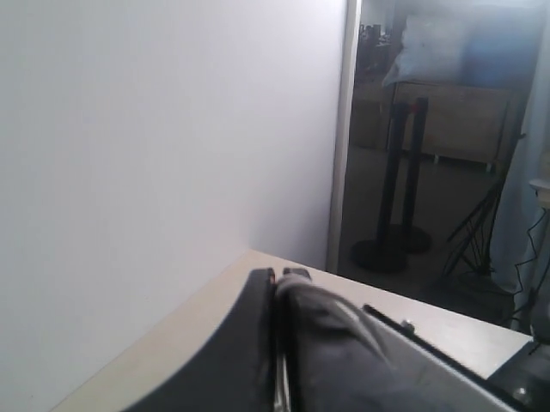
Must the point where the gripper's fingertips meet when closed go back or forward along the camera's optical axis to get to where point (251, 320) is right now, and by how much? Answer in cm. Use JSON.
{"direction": "back", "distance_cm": 3.3}

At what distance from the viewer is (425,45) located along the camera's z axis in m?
3.495

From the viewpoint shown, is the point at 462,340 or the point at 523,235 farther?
the point at 523,235

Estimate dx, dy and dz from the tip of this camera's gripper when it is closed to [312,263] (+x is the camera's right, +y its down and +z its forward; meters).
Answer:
(0.136, 0.242, 1.377)

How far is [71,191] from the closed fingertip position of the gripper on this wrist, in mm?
521

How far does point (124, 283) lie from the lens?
68.4 centimetres

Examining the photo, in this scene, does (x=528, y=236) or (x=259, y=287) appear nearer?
(x=259, y=287)

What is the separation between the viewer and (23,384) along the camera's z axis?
556 mm

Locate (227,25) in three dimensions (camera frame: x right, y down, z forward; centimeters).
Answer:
(-8.7, -30.3, 79.7)

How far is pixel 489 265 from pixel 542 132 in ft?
2.371

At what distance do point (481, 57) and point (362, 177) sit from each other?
1.318 meters

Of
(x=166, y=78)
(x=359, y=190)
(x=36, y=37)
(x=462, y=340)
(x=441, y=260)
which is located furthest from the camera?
(x=359, y=190)

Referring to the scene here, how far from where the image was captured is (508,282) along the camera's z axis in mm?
2056

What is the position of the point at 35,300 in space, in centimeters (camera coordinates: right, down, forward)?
(-30.6, 14.7, 54.9)

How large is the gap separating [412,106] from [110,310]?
7.273 feet

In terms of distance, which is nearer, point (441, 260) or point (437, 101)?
point (441, 260)

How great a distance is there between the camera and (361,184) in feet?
11.714

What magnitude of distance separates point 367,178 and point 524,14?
166.9 centimetres

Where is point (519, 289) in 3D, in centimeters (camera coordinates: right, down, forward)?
(92.2, 38.6, 160.3)

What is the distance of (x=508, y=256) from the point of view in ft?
6.705

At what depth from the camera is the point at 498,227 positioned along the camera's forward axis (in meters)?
2.105

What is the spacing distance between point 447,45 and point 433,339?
3221mm

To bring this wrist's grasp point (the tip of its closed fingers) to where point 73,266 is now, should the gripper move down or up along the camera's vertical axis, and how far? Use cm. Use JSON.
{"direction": "down", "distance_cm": 7.9}

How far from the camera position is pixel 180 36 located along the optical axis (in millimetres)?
691

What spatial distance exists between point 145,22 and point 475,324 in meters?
0.774

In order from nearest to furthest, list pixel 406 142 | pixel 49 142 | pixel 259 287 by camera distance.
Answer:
pixel 259 287 → pixel 49 142 → pixel 406 142

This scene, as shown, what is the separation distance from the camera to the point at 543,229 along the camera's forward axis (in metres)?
1.492
